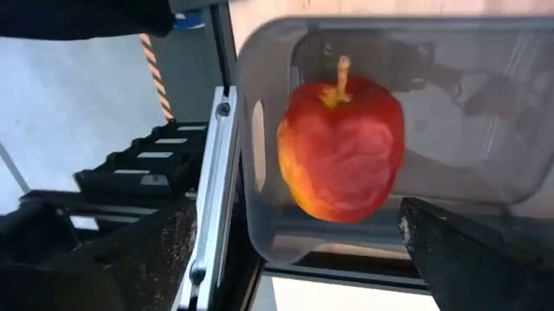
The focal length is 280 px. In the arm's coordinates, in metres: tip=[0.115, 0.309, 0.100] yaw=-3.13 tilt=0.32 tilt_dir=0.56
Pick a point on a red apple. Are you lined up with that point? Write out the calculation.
Red apple: at (342, 149)
Going straight down, the gripper lands at: (315, 159)
Offset right in the picture ~ 0.012 m
Offset up in the picture ~ 0.006 m
Picture right, in the arm's axes = (cos(yaw), sin(yaw)) = (cos(-3.13), sin(-3.13)) = (-1.000, -0.012)
Picture up, in the arm's axes = (-sin(yaw), cos(yaw)) = (0.012, -1.000)
Move = offset right * picture right + offset up * picture up = 0.012 * (-1.000, -0.012) + 0.006 * (0.012, -1.000) = (-0.012, -0.006) m
New position = tip + move = (0.115, 0.309) + (-0.012, -0.006) = (0.103, 0.303) m
Distance to move = sqrt((-0.012)**2 + (-0.006)**2) = 0.013 m
Lined up (within 0.02 m)? 0.013 < 0.02, so yes
